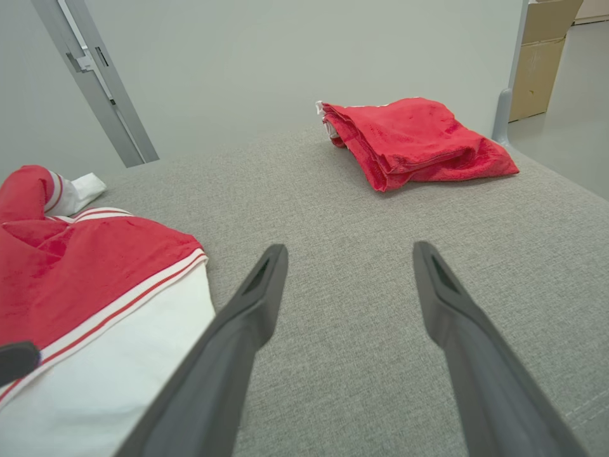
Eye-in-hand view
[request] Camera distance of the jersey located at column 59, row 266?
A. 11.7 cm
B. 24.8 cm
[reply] B. 24.8 cm
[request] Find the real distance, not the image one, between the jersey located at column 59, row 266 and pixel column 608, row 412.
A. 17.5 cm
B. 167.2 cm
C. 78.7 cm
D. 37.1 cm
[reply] D. 37.1 cm
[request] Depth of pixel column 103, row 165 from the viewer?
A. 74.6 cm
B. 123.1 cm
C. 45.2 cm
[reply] A. 74.6 cm
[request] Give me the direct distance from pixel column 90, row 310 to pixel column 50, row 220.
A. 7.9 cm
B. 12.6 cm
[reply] B. 12.6 cm
